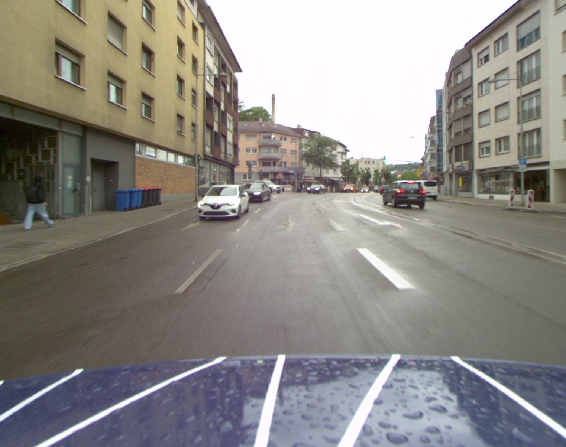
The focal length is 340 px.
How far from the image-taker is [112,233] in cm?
1127

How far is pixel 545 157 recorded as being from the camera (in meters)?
24.1

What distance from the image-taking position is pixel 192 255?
26.2ft

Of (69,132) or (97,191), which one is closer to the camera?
(69,132)

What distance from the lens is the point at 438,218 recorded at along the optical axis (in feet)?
50.0

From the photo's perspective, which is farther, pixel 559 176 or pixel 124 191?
pixel 559 176

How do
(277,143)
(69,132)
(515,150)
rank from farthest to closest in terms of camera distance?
(277,143), (515,150), (69,132)

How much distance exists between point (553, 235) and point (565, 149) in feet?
53.6

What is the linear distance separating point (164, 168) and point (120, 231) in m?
11.4

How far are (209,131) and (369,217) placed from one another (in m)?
21.2

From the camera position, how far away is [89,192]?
14.5 m

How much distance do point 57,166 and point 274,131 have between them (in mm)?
58728

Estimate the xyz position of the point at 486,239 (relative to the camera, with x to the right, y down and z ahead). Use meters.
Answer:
(5.76, 0.40, 9.74)

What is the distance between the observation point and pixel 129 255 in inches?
325

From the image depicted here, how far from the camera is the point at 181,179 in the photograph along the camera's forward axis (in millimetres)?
25428

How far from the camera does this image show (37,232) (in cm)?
1106

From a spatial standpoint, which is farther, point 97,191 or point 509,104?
point 509,104

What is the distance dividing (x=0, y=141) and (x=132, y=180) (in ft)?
19.8

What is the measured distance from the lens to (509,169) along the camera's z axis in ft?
93.6

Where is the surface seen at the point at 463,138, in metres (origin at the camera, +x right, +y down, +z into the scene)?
(19.07, -9.13, 35.14)

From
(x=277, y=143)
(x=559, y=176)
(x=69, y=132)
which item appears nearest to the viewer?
(x=69, y=132)

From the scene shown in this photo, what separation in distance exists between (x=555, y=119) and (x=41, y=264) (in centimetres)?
2955

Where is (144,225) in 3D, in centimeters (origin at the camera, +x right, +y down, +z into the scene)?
(-533, 4, 1304)
